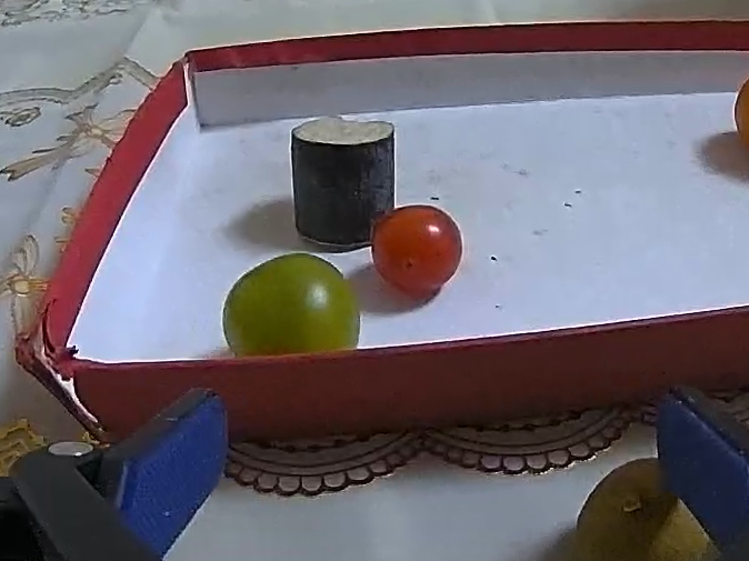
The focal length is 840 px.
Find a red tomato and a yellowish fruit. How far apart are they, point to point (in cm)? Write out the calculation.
Red tomato: pixel (416, 250), depth ≈ 23.4 cm
Yellowish fruit: pixel (630, 542), depth ≈ 14.9 cm
Gap across the image ≈ 6.8 cm
Depth gap = 23.4 - 14.9 = 8.5 cm
Straight-line distance = sqrt(gap across the image^2 + depth gap^2) = sqrt(6.8^2 + 8.5^2) = 10.9 cm
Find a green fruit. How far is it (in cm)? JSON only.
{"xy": [291, 306], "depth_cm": 19.3}
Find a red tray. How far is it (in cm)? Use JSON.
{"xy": [563, 370], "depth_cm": 18.5}
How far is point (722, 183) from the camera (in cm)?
29.3
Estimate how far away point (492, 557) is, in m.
0.165
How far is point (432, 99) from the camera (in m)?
0.350
